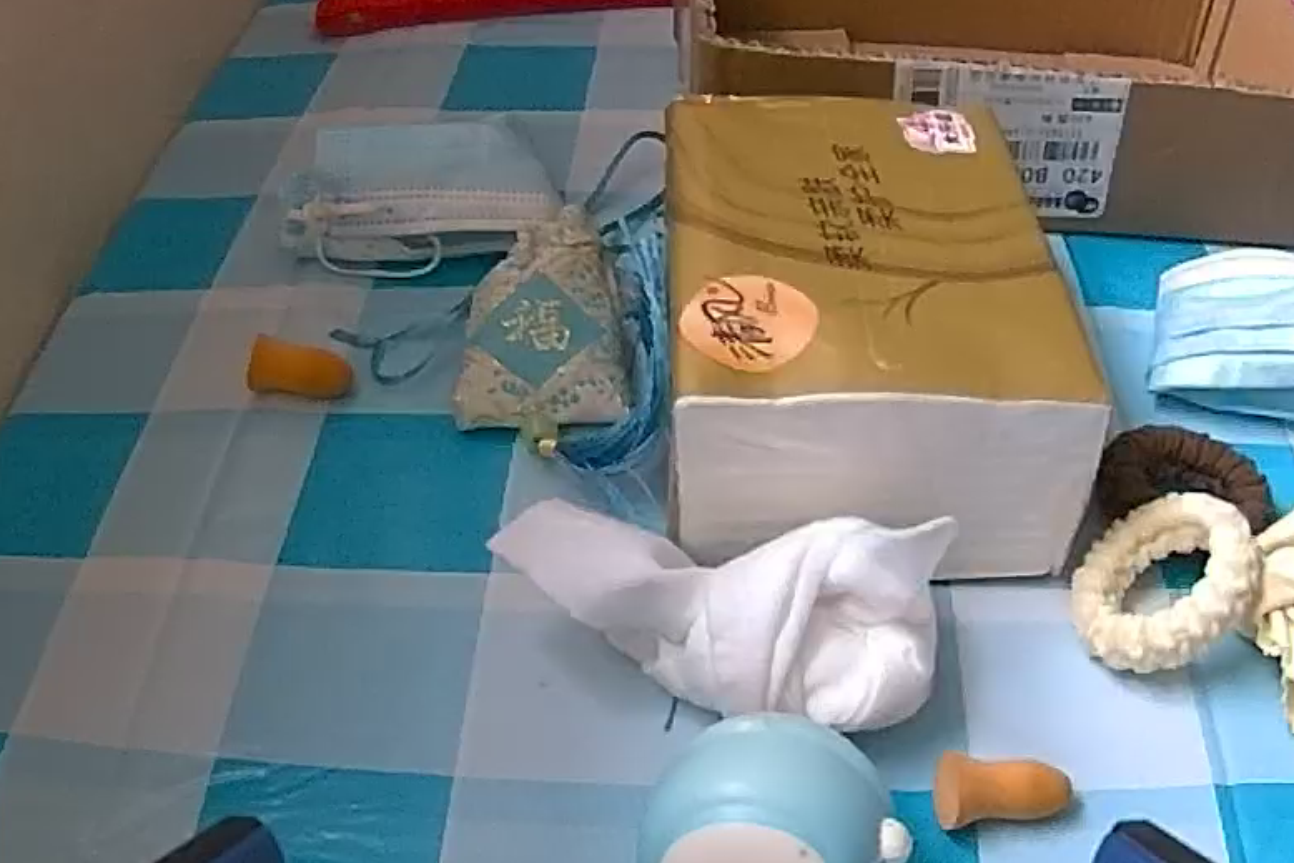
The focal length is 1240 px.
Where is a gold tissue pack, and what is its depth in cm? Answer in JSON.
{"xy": [870, 318], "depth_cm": 27.0}
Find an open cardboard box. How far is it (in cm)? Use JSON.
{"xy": [1013, 78], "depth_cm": 35.1}
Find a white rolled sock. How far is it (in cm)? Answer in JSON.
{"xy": [789, 624], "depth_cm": 25.3}
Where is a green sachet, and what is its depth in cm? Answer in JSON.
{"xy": [536, 345], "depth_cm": 33.1}
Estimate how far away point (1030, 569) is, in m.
0.29
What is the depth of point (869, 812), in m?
0.21
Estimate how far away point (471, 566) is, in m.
0.30
